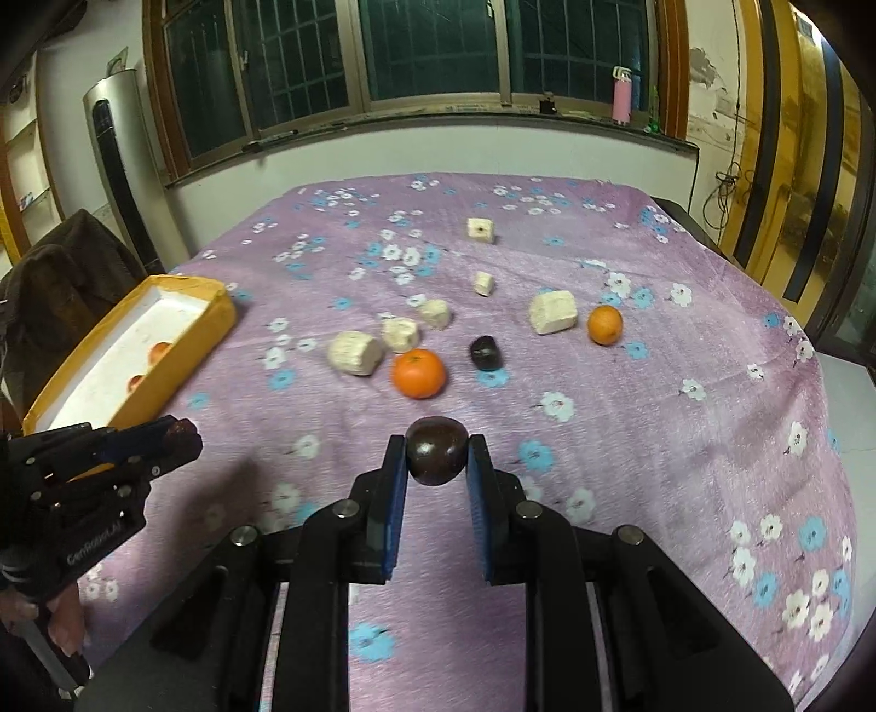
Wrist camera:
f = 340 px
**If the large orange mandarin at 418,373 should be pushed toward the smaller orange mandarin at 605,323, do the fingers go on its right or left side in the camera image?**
Left

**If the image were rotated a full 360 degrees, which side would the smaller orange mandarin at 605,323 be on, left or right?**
Right

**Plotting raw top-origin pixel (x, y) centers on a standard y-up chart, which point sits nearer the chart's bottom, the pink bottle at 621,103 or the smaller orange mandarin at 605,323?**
The pink bottle

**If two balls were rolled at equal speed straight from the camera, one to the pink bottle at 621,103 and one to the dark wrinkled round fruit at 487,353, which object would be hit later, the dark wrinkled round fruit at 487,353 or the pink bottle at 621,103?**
The pink bottle

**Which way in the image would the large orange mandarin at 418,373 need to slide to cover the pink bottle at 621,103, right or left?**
Right

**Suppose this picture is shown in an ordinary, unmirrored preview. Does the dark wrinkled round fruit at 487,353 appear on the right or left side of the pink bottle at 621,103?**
Left

